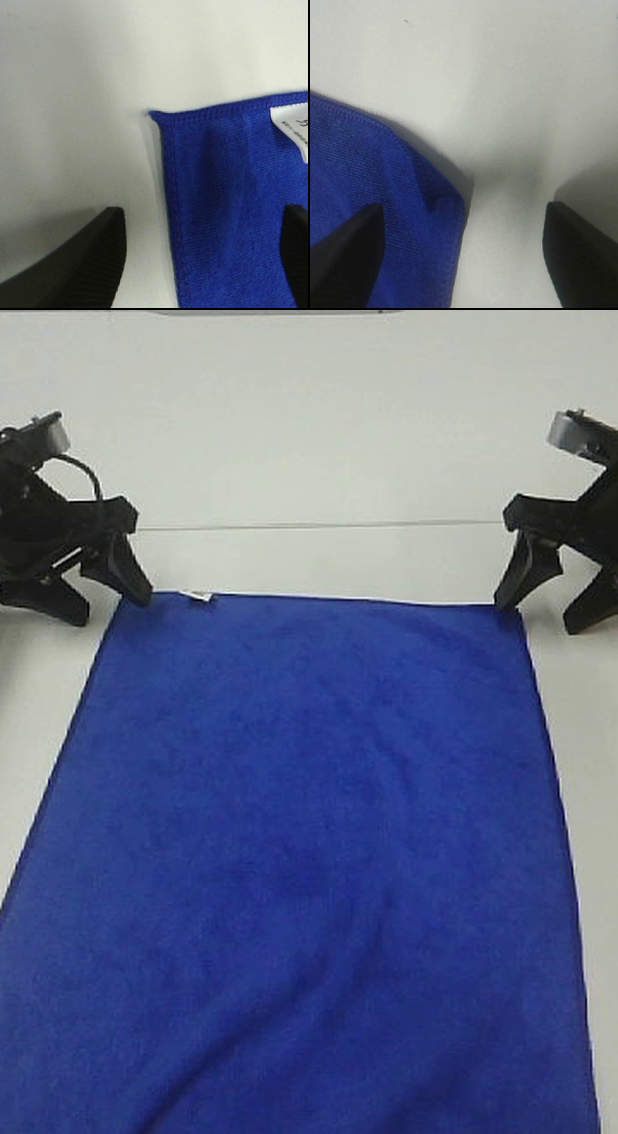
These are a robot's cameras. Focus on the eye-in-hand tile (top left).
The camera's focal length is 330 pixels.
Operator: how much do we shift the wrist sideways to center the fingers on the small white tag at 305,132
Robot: 4.7 centimeters right
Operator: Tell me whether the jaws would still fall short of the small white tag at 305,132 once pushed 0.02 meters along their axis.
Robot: yes
